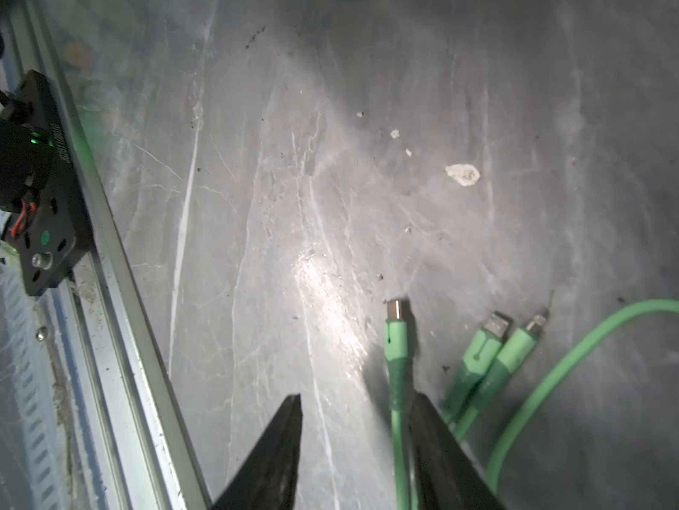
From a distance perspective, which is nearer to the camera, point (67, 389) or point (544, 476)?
point (544, 476)

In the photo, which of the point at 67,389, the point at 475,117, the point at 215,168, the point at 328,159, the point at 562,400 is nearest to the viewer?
the point at 562,400

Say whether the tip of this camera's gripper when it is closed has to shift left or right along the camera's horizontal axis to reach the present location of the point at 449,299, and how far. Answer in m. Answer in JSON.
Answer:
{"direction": "right", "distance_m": 0.040}

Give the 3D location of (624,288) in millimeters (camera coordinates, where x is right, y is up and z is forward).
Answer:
(94, -10, 91)

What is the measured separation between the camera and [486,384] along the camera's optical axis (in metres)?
0.103

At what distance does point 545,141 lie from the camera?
104mm

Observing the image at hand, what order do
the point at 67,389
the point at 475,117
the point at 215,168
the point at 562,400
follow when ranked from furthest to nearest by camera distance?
the point at 67,389
the point at 215,168
the point at 475,117
the point at 562,400

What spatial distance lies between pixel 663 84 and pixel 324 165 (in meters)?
0.127

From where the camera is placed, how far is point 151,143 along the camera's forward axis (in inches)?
7.94

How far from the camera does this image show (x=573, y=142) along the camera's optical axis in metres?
0.101

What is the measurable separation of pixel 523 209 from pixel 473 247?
22 mm

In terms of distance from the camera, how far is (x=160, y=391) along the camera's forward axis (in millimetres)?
173

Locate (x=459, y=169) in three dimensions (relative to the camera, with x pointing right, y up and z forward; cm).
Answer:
(5.0, 3.3, 11.6)

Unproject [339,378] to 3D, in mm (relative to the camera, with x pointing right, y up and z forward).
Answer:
(0, -51, 128)

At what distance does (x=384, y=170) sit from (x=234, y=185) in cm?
8.9

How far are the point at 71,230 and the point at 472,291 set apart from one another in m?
0.265

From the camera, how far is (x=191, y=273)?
0.566 ft

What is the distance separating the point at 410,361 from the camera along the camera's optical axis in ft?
0.381

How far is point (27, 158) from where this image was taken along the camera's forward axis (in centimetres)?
22.7

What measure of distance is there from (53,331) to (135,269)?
9.3 cm

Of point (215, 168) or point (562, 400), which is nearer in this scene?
point (562, 400)

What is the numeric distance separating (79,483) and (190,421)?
4.02 inches

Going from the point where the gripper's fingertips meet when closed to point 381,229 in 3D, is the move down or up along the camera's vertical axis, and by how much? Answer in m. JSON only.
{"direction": "up", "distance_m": 0.059}

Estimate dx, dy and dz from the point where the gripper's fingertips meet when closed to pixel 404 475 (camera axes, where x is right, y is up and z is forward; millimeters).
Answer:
(22, -31, 15)

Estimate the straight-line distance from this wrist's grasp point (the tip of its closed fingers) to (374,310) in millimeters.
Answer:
41

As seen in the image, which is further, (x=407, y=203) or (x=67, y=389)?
(x=67, y=389)

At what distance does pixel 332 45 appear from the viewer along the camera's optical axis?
0.487ft
